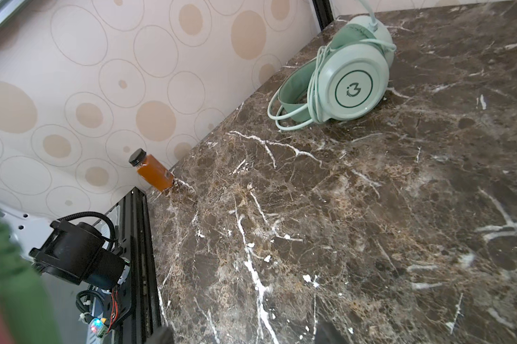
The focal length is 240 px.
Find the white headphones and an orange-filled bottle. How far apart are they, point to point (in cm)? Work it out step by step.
White headphones: pixel (342, 80), depth ≈ 34.2 cm
Orange-filled bottle: pixel (154, 172), depth ≈ 56.9 cm
Offset across the image ≈ 37.0 cm
Depth offset = 56.9 - 34.2 = 22.7 cm
Straight-line distance = sqrt(offset across the image^2 + depth offset^2) = sqrt(37.0^2 + 22.7^2) = 43.4 cm
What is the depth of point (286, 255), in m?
0.315
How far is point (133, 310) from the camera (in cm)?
41.0
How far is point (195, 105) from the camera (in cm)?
68.3
